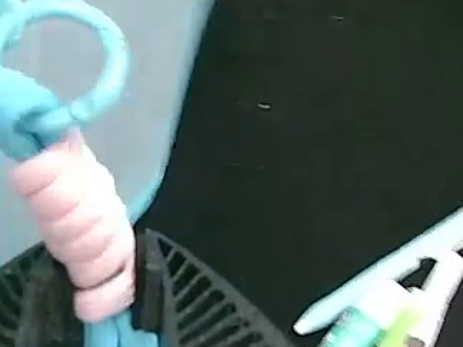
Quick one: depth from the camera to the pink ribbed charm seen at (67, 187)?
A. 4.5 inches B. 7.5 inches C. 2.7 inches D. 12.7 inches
A.
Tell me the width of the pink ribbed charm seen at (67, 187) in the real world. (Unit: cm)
1.6 centimetres
